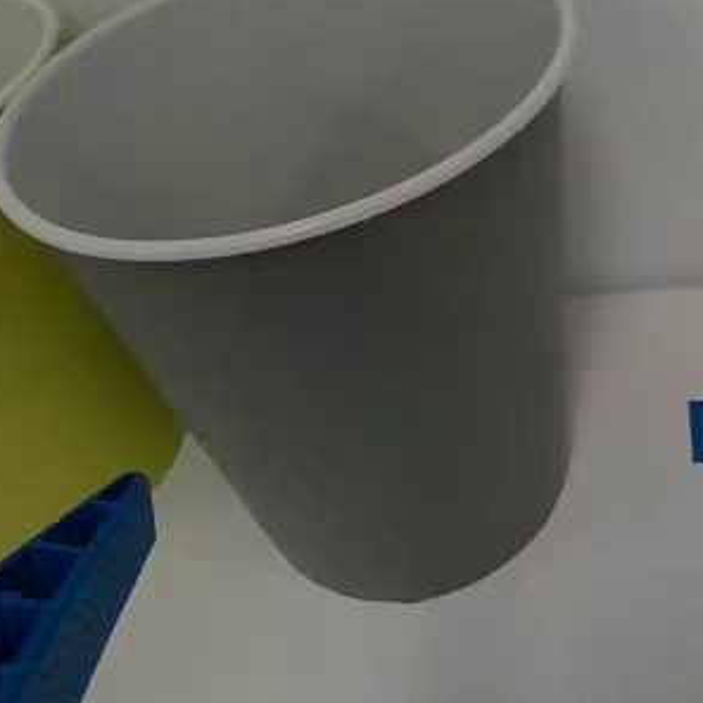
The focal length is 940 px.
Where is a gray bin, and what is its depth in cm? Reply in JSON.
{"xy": [345, 231], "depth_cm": 25.8}
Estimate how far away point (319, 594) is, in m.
0.426
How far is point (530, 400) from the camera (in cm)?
37.2
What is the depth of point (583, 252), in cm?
54.0
